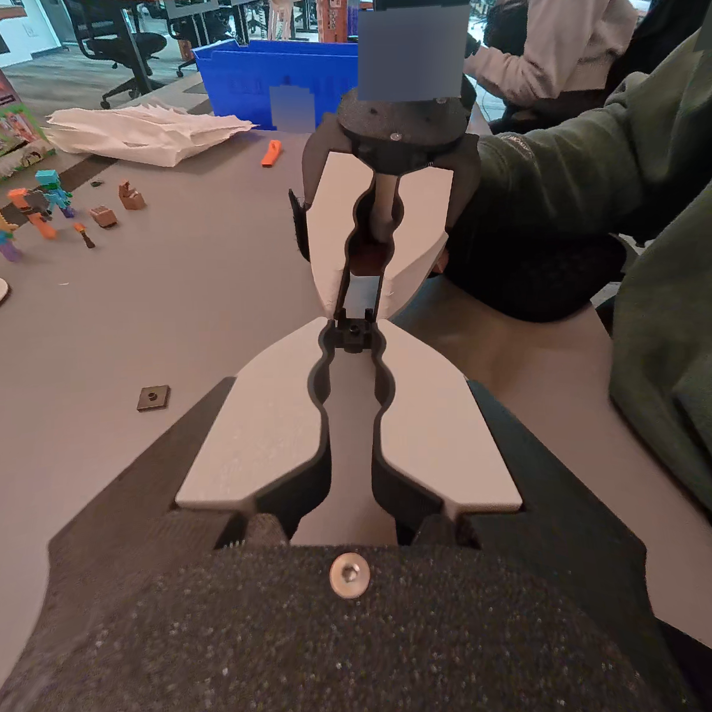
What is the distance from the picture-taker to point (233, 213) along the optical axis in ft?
1.221

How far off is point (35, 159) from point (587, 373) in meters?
0.694

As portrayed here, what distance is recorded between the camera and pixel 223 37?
361.7 centimetres

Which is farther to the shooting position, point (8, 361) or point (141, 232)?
point (141, 232)

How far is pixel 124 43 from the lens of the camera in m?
2.364

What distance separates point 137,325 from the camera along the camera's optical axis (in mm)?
258

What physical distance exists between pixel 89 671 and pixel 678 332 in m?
0.268

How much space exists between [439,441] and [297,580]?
41 millimetres

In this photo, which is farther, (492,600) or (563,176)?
(563,176)

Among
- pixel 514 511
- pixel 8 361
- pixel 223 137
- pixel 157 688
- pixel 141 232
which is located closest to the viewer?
pixel 157 688

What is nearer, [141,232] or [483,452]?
[483,452]

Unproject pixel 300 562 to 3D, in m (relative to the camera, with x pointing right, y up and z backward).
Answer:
(-0.008, -0.031, -0.051)

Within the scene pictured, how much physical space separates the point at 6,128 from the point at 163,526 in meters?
0.626

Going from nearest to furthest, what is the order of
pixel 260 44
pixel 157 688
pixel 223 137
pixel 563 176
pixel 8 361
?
1. pixel 157 688
2. pixel 8 361
3. pixel 563 176
4. pixel 223 137
5. pixel 260 44

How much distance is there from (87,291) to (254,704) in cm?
33.9

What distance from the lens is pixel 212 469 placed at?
2.71 inches

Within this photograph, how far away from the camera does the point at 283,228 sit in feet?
1.159

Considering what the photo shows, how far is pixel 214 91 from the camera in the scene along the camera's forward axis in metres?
0.533

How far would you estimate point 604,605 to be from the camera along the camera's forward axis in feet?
0.167

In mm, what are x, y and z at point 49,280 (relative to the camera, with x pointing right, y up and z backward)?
(-269, 67, -290)

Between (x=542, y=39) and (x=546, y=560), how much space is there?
1088mm

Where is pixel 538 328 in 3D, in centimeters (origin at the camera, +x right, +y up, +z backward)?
(14.7, 2.3, -26.6)

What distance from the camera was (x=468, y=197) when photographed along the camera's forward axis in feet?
0.536
